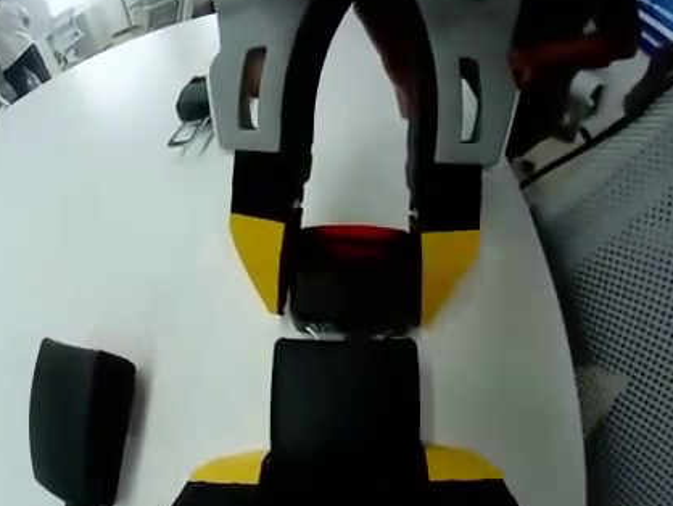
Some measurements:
- point (437, 282) distance from viewpoint: 121 millimeters
- viewer distance to point (409, 52): 112 millimeters
- point (615, 216) to point (596, 469) dist: 133 millimeters
- estimated depth of point (345, 52): 291 millimeters
- point (615, 216) range from camera: 132 millimeters
- sensor-to-point (284, 377) distance: 106 millimeters
- point (57, 295) observed depth: 159 millimeters
